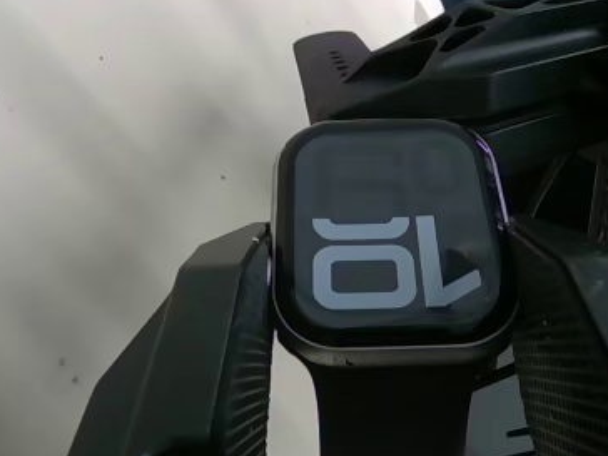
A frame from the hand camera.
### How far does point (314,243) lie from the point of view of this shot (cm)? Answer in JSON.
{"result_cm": 9.3}

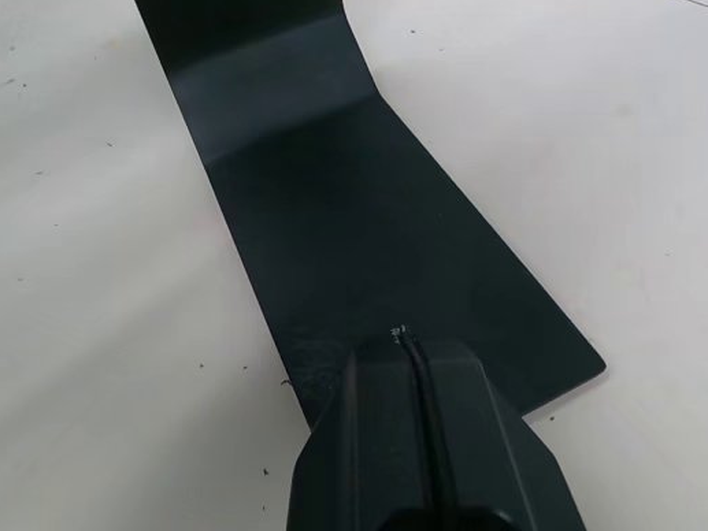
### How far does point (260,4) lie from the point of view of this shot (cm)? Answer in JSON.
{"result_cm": 13.5}

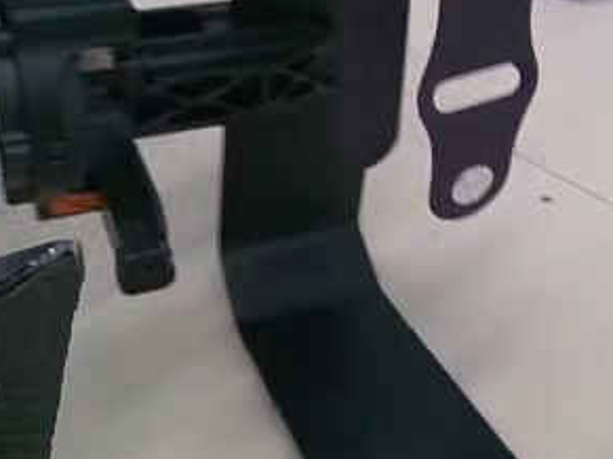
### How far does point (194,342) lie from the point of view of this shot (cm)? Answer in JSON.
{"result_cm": 26.1}

